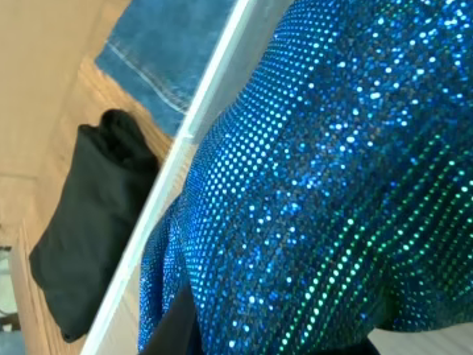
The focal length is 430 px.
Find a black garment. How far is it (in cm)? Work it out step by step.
Pixel: (75, 258)
Edge pixels: (54, 317), (130, 117)
Apparent size = √((130 − 54)² + (317 − 117)²) = 214 px
True size ≈ 24.6 cm
Distance from the camera = focal length × true size ÷ apparent size = 430 × 24.6 ÷ 214 = 49.4 cm
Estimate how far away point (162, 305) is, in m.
0.08
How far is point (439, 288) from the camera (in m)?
0.07
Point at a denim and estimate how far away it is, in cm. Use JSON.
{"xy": [154, 57], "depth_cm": 42.2}
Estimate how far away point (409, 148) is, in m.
0.07
